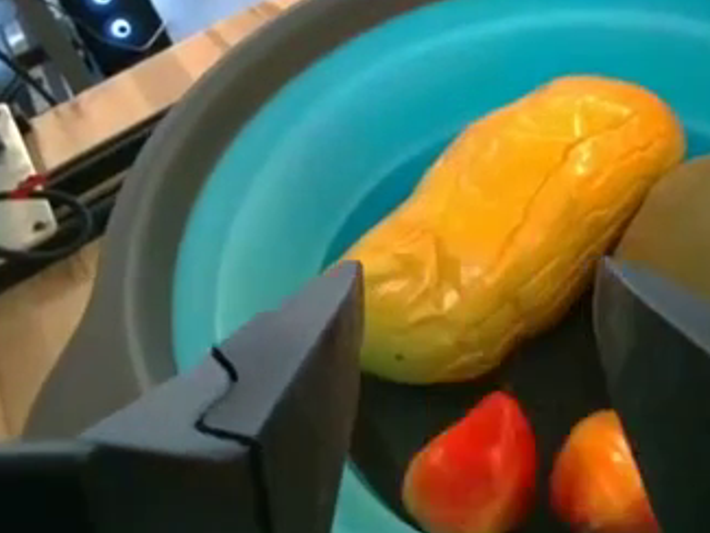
distance, fingertips to the elongated orange-yellow fruit at (523, 226):
2.8 in.
